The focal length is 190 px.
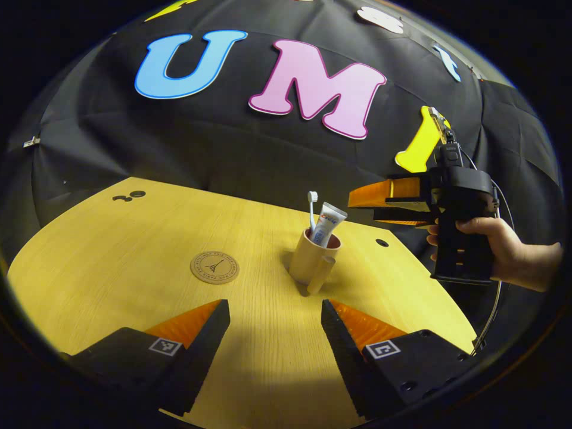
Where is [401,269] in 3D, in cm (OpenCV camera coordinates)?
(35.3, 18.7, 48.2)

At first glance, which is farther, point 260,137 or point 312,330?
point 260,137

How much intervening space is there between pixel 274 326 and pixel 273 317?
0.063ft

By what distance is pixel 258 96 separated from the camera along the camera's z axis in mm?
415

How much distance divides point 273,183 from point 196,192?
0.847ft

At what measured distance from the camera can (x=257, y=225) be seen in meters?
0.500

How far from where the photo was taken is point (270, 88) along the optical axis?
40.2cm

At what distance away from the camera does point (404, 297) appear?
0.359 metres

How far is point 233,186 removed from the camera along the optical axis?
0.598 metres

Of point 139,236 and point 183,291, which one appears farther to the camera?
point 139,236

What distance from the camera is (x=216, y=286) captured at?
0.908 feet

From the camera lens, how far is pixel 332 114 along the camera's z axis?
46.1 cm

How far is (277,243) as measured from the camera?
45.6cm

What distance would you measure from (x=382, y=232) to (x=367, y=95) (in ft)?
1.888

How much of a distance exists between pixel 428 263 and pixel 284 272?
0.794m

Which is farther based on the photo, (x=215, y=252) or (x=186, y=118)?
(x=186, y=118)

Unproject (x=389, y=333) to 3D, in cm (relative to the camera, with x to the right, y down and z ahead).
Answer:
(6.4, 8.2, 8.1)
